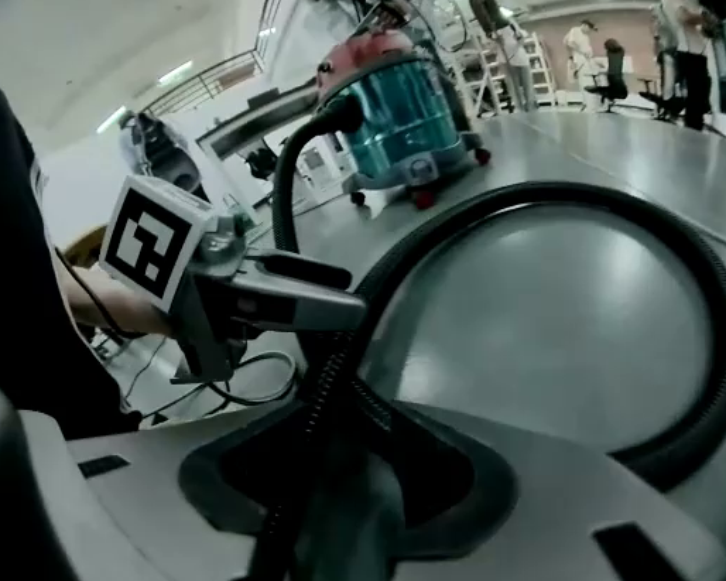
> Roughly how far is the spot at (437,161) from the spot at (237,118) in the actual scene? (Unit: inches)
58.5
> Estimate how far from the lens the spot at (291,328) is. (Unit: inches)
5.8
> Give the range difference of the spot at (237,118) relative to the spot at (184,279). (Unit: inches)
38.7
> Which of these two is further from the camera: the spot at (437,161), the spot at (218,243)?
spot at (437,161)
